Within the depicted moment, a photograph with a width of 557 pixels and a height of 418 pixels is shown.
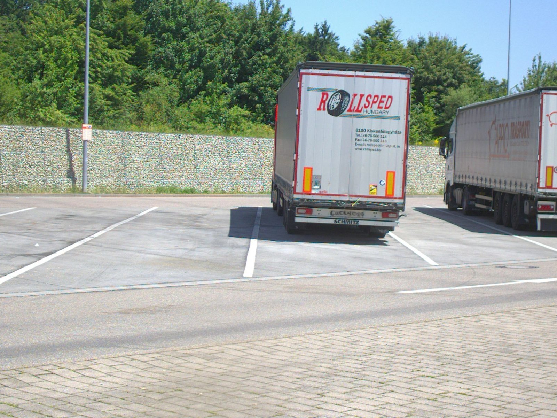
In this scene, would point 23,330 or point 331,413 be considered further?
point 23,330

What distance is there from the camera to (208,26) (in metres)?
58.0

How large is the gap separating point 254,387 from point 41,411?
1.63 metres

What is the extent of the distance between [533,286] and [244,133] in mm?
40064

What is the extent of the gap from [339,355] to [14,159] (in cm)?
3828

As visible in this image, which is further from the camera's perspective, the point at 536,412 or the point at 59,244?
the point at 59,244

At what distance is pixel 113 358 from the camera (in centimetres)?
941

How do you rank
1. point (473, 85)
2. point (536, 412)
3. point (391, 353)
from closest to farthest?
point (536, 412), point (391, 353), point (473, 85)

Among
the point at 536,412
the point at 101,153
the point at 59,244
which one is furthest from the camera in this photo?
the point at 101,153

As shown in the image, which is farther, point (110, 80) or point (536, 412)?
point (110, 80)

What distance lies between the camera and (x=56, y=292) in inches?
636

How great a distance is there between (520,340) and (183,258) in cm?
1168

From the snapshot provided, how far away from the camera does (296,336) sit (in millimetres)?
11438

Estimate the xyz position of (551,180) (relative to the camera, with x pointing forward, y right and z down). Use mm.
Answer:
(31733, 7266, -751)

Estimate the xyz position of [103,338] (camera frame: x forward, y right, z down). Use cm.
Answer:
(1109, -163, 120)

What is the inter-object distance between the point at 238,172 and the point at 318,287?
37.5 m

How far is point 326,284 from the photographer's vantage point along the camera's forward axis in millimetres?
17929

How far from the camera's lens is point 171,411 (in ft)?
23.8

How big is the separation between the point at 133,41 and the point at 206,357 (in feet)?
161

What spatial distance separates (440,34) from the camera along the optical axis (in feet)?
241

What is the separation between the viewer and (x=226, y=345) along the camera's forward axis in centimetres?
1062

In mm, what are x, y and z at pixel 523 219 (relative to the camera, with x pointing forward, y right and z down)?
(35290, 7249, 308)

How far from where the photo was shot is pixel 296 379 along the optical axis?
8.39 meters
